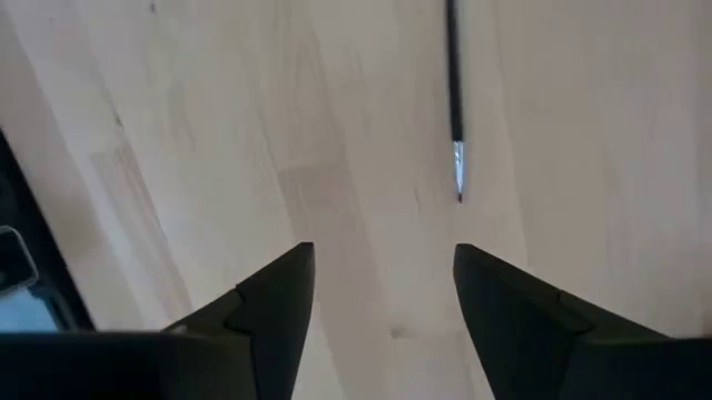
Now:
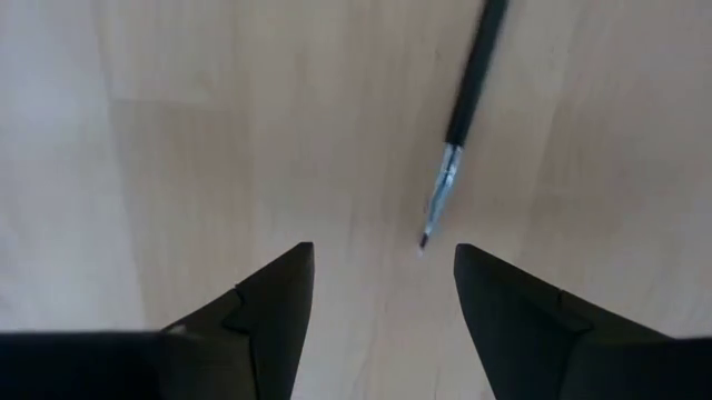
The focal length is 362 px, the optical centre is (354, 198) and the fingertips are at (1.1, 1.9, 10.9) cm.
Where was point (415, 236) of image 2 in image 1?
[453, 196]
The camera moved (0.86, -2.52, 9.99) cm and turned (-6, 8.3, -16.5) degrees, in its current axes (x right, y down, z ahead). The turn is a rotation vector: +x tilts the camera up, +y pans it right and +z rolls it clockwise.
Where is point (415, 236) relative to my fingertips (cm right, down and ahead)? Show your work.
Match in image 1: (453, 196)
Lens distortion: small
With the camera's turn undone = (453, 196) rotated by (6, -8.3, 16.5) degrees = (401, 179)
Disparity in y = 179 - 236 = -57 px
Pixels from centre = 179 - 198 = -19 px
Depth = (focal length * move down - pixels from centre * move ahead) / disparity = (362 * (-2.52) - (-19) * 9.99) / (-57) = (-912.24 - (-189.81)) / (-57) = -722.43 / (-57) = 12.7 cm
Right of the camera = (x - centre x) * depth / focal length = (415 - 354) * 12.7 / 362 = 2.1 cm
Down from the camera = (y - centre y) * depth / focal length = (236 - 198) * 12.7 / 362 = 1.3 cm
Offset = (right, down, depth) - fingertips = (2.1, 1.3, 12.7) - (1.1, 1.9, 10.9) = (1.0, -0.6, 1.8) cm
Between the fingers? no
